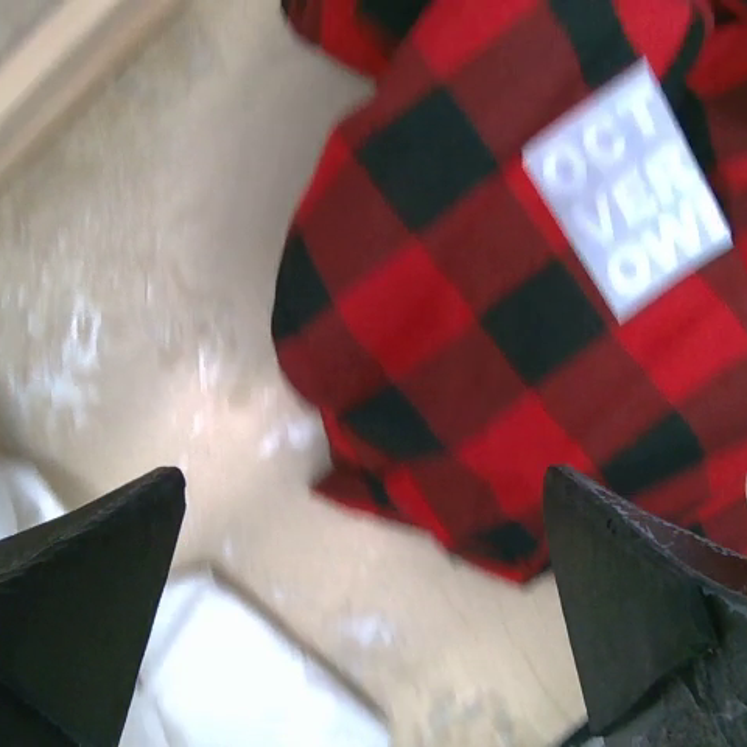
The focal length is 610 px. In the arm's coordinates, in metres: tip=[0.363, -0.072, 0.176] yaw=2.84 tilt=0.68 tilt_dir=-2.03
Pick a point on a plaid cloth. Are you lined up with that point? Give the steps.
Plaid cloth: at (461, 357)
Where the gripper would land, going straight down: (344, 407)
Gap right in the image ≈ 0.042 m
Gap up in the image ≈ 0.021 m
Image right, in the arm's axes = (cos(yaw), sin(yaw)) = (cos(2.84), sin(2.84)) = (-0.955, 0.297)
Image up, in the arm's axes = (-sin(yaw), cos(yaw)) = (-0.297, -0.955)
Move = gap right × image right + gap up × image up = 0.042 × (-0.955, 0.297) + 0.021 × (-0.297, -0.955) = (-0.046, -0.008) m
Goal = tip + move = (0.363, -0.072) + (-0.046, -0.008) = (0.317, -0.080) m
Distance to move = √((-0.046)² + (-0.008)²) = 0.047 m
Lined up (within 0.02 m)? 0.047 ≥ 0.02, so no
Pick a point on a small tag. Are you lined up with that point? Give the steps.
Small tag: at (613, 170)
Where the gripper would land, going straight down: (344, 407)
Gap right in the image ≈ 0.093 m
Gap up in the image ≈ 0.086 m
Image right, in the arm's axes = (cos(yaw), sin(yaw)) = (cos(2.84), sin(2.84)) = (-0.955, 0.297)
Image up, in the arm's axes = (-sin(yaw), cos(yaw)) = (-0.297, -0.955)
Move = gap right × image right + gap up × image up = 0.093 × (-0.955, 0.297) + 0.086 × (-0.297, -0.955) = (-0.114, -0.055) m
Goal = tip + move = (0.363, -0.072) + (-0.114, -0.055) = (0.249, -0.127) m
Distance to move = √((-0.114)² + (-0.055)²) = 0.127 m
Lined up (within 0.02 m)? 0.127 ≥ 0.02, so no
